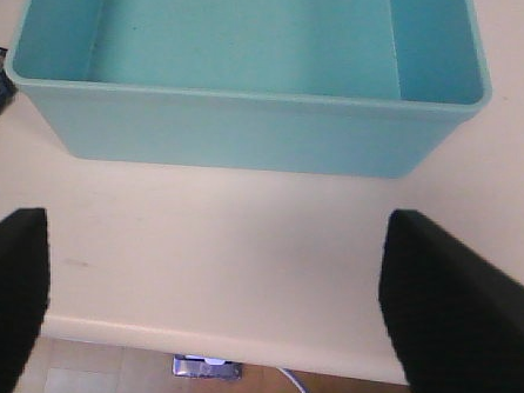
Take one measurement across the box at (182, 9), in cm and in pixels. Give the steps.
True size ≈ 23.4 cm
Edges: (26, 9), (471, 9)
Apparent size = 471 − 26 = 445 px
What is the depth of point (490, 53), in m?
0.423
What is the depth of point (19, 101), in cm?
39.7
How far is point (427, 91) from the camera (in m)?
0.350
